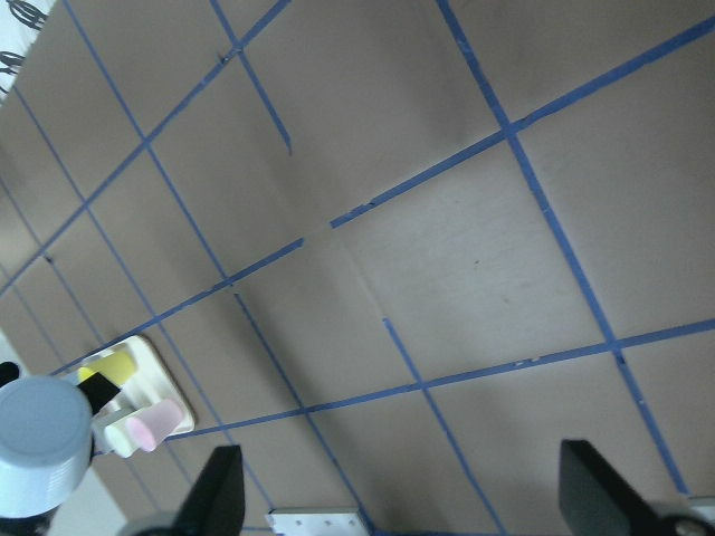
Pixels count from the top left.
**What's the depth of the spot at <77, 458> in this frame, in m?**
0.410

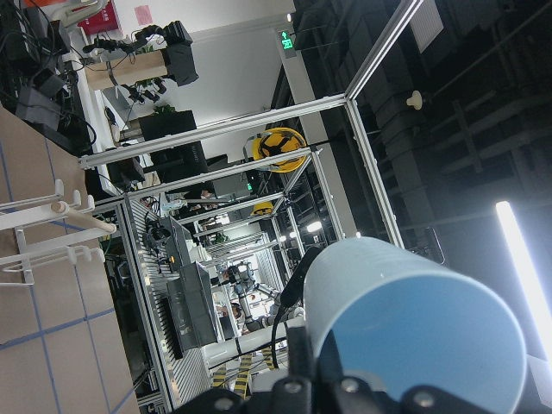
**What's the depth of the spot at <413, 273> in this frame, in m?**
0.136

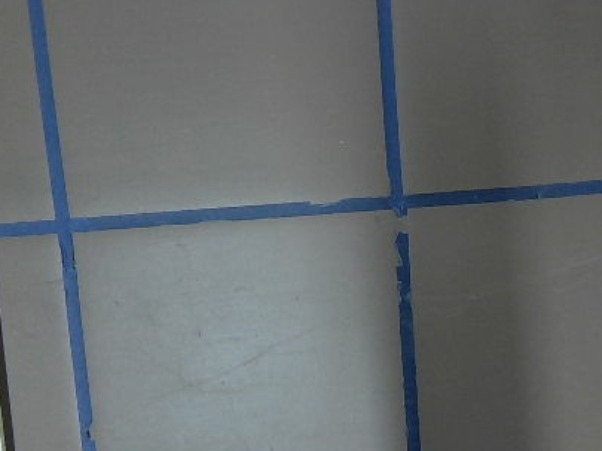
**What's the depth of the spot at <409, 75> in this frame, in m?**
0.484

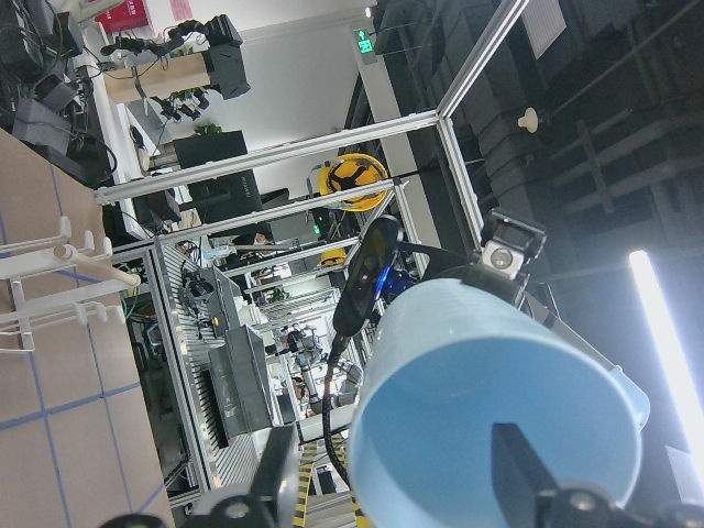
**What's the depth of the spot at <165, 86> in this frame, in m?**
2.060

